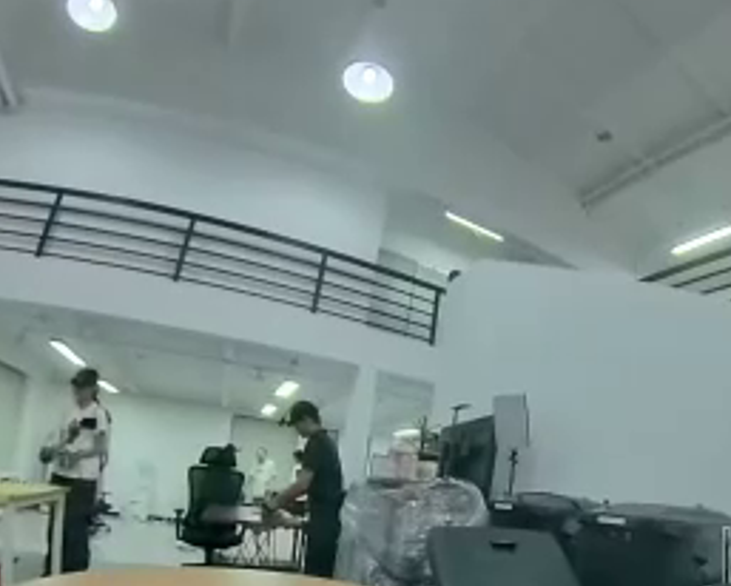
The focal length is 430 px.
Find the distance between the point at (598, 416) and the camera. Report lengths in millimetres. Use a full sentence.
The point at (598, 416) has a depth from the camera of 2527 mm.
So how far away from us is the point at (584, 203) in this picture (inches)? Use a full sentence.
The estimated depth of the point at (584, 203) from the camera is 274.7 in.
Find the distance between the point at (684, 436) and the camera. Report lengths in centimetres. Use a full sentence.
In camera coordinates, the point at (684, 436) has a depth of 189.0 cm.
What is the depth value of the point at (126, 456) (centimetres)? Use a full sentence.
In this image, the depth of the point at (126, 456) is roughly 692.9 cm.
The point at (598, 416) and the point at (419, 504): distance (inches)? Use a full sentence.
The point at (419, 504) lies at a distance from the point at (598, 416) of about 65.9 in.
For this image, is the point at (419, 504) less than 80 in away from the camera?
Yes
